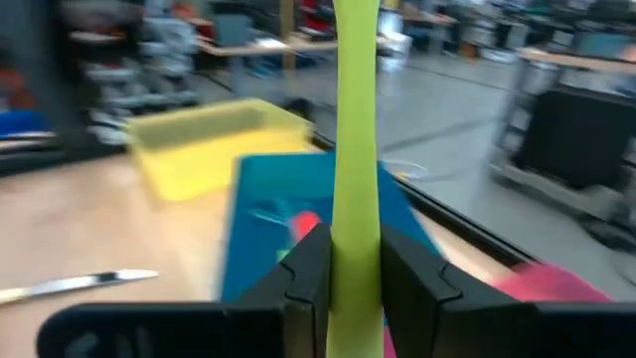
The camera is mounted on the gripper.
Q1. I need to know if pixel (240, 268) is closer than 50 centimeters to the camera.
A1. yes

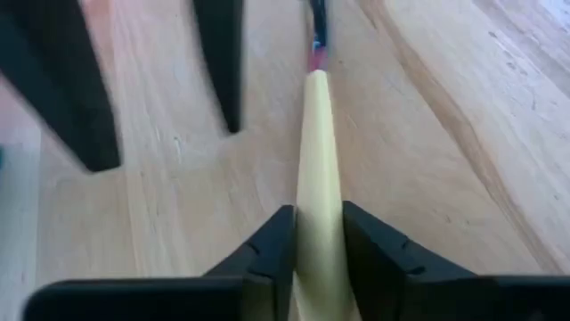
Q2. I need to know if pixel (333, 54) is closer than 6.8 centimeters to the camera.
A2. no

